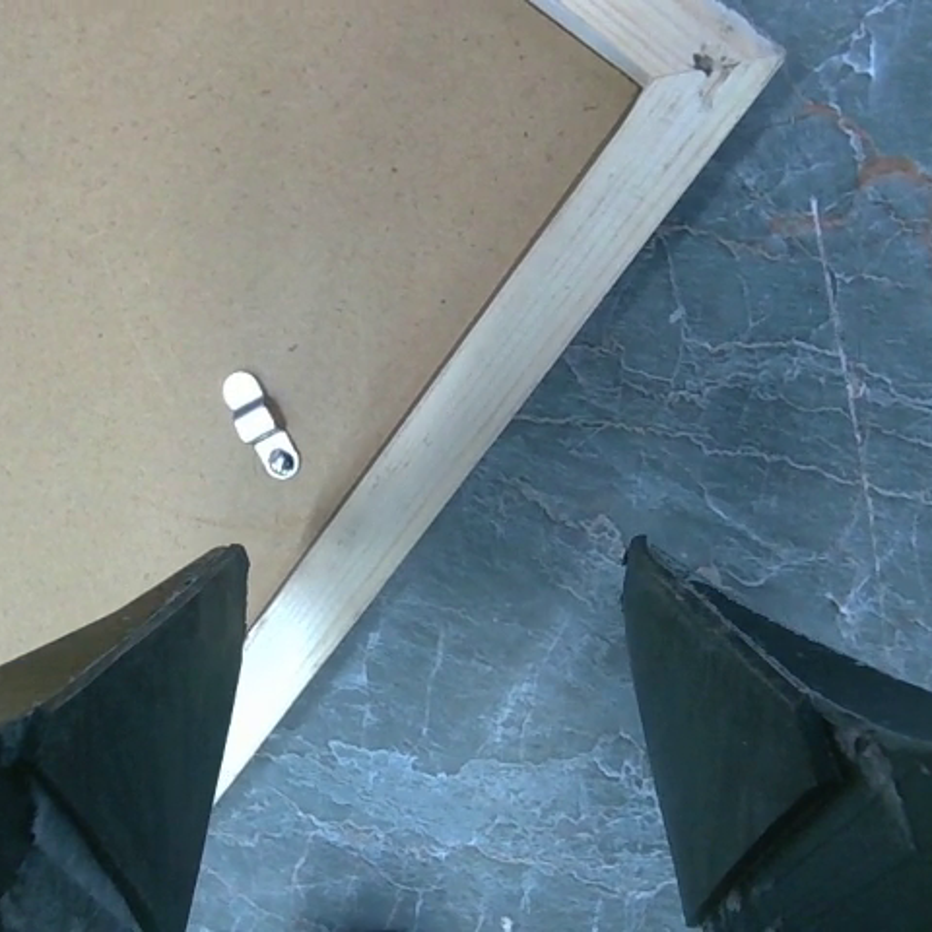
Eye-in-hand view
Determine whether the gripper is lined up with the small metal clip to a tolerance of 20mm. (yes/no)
no
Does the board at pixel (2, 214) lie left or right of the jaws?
left
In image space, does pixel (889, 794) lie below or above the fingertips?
below
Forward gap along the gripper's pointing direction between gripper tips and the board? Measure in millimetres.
65mm
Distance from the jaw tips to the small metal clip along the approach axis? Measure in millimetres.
32mm
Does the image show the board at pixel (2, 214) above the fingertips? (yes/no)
yes
